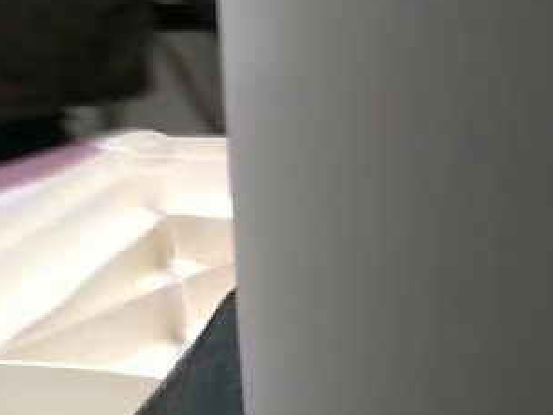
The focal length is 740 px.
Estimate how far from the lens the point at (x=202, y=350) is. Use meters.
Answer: 0.077 m or so.
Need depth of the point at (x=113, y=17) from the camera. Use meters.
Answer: Looks like 0.925 m.
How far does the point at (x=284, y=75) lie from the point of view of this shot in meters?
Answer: Looks like 0.053 m.
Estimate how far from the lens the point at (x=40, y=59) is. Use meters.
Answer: Somewhere near 0.883 m.
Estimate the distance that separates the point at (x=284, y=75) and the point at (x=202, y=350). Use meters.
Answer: I'd say 0.036 m.
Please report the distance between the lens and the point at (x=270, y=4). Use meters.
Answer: It's 0.052 m away.
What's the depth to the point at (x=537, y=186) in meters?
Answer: The depth is 0.045 m.
